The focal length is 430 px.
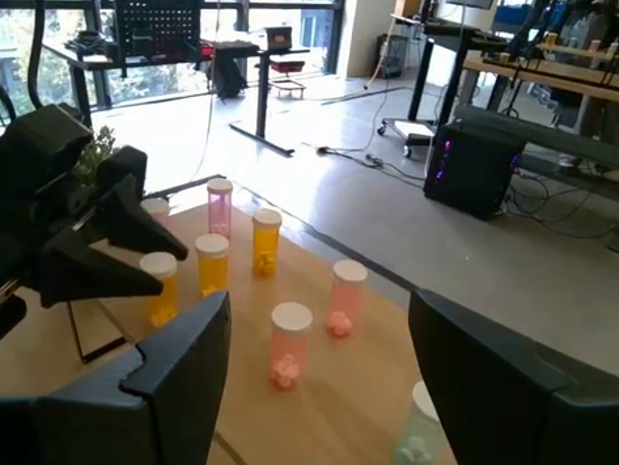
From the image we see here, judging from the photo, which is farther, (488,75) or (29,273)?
(488,75)

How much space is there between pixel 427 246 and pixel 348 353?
2125 mm

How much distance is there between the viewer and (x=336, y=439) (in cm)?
27.1

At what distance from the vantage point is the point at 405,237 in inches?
95.59

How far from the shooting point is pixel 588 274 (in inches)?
91.28

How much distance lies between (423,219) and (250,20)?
10.481 ft

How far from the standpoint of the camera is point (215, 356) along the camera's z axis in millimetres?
88

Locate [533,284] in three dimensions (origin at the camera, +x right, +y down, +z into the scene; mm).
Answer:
(1118, 262, 2176)

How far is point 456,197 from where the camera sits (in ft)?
9.411

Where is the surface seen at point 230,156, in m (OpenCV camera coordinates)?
(-0.582, -0.561, 3.120)

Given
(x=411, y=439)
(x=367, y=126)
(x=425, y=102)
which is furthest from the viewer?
(x=425, y=102)

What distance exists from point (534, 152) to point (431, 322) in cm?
378.9

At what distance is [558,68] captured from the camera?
8.571 ft

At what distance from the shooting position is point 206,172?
285.6 cm

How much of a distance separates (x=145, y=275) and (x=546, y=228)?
113.43 inches

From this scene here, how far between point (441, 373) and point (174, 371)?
0.180 ft

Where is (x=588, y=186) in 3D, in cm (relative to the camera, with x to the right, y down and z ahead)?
(203.0, -33.5, 318.4)

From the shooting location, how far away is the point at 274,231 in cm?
37.7

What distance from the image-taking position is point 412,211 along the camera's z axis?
8.926 feet

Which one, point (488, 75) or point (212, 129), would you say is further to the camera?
point (212, 129)

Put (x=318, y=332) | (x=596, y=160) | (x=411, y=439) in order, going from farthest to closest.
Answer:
1. (x=596, y=160)
2. (x=318, y=332)
3. (x=411, y=439)

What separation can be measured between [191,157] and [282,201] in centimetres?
83.3

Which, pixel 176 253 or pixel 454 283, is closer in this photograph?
pixel 176 253
